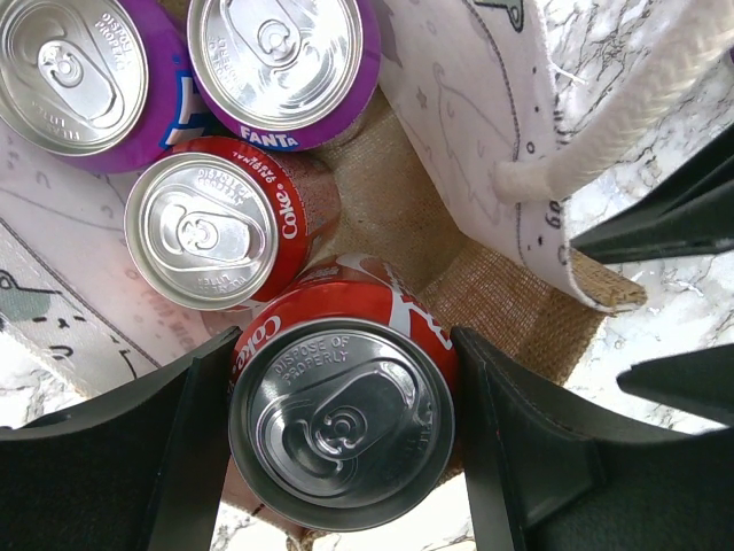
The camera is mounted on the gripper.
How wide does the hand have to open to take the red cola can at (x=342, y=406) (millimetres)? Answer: 61 mm
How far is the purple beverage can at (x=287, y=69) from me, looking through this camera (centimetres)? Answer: 13.9 cm
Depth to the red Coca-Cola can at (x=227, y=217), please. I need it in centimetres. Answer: 15.0 cm
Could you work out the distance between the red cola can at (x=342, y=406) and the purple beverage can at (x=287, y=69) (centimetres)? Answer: 10.3 cm
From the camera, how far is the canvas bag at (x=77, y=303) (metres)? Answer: 0.138 m
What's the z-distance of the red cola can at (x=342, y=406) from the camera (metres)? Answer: 0.104 m
